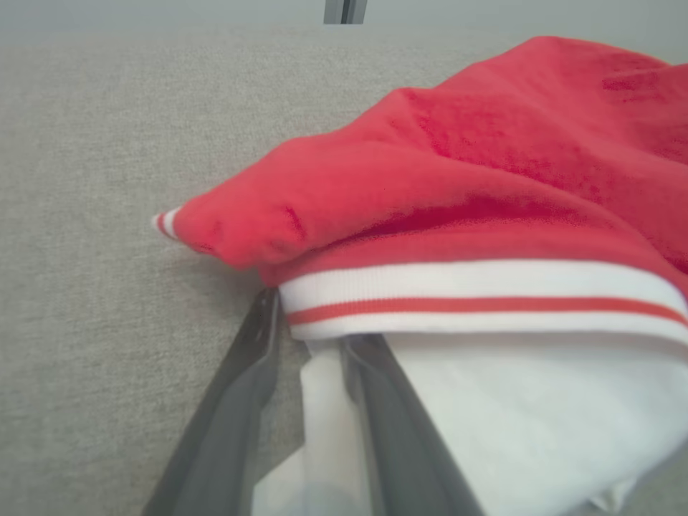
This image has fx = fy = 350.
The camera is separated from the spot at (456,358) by 3.5 in.
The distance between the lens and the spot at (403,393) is 2.7 in.
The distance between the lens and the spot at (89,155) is 5.5 in.
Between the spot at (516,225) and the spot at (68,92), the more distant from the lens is the spot at (68,92).
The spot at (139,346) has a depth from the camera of 3.8 in.
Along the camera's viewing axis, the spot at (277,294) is 3.8 in out.
